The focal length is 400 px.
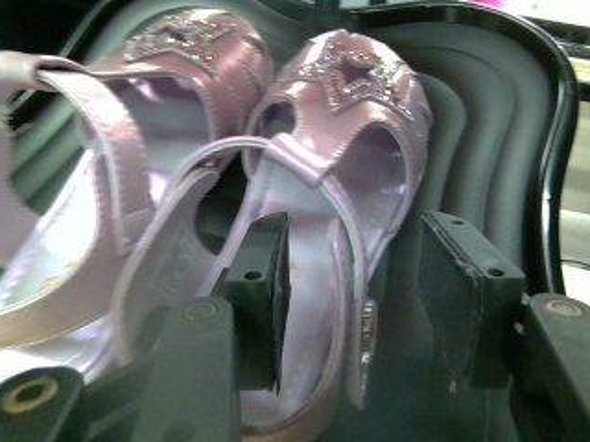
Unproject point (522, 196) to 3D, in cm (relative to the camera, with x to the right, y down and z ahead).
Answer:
(9.8, -1.1, 16.6)

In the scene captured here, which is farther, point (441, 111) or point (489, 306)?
point (441, 111)

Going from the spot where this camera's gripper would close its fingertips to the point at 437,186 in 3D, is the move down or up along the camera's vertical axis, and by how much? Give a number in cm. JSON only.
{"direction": "up", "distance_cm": 2.4}

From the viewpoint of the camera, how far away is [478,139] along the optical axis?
0.615 ft

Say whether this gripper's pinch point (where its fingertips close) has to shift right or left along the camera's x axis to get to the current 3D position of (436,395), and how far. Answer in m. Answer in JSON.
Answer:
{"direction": "right", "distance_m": 0.032}

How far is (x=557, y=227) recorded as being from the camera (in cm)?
15.5

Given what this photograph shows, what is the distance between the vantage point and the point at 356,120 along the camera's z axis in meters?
0.136

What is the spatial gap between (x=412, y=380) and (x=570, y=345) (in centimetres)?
8.5

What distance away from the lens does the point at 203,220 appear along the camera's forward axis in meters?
0.163

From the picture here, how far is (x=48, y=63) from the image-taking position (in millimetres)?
113

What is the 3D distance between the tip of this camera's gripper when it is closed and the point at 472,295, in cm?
4.1

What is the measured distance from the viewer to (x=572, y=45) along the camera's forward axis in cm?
122.8

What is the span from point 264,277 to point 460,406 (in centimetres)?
9.5

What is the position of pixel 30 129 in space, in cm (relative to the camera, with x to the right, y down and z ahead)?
(-13.3, -4.6, 20.9)

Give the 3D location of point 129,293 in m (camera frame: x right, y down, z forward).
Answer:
(-0.046, 0.020, 0.114)

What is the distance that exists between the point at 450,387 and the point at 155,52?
0.528ft

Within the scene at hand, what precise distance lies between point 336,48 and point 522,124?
100 millimetres

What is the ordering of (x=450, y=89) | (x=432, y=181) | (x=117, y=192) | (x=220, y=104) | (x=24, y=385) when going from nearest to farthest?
(x=24, y=385)
(x=117, y=192)
(x=220, y=104)
(x=432, y=181)
(x=450, y=89)

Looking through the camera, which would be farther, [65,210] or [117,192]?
[65,210]

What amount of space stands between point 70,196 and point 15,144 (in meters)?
0.071

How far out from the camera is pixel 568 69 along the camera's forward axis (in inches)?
7.66

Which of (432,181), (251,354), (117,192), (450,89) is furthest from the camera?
(450,89)

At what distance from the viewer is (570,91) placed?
0.188 m

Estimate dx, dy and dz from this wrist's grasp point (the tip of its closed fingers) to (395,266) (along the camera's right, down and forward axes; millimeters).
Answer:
(25, 10, 50)

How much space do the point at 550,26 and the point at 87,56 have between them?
4.793ft

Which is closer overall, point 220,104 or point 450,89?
point 220,104

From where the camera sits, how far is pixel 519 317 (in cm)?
7.4
